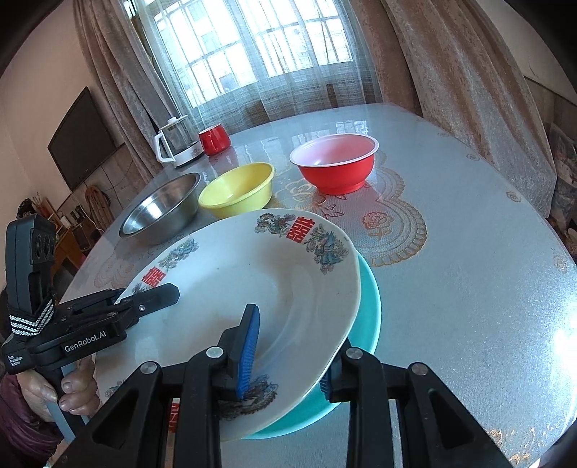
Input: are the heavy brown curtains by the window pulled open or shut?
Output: they're pulled open to the sides.
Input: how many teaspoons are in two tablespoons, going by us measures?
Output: there are six teaspoons in two tablespoons.
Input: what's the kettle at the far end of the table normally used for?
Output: it's used for boiling water.
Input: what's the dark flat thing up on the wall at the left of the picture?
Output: it's a flat-screen tv.
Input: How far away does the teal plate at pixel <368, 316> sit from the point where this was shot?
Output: 14 centimeters
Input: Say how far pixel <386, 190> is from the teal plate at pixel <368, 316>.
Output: 18 centimeters
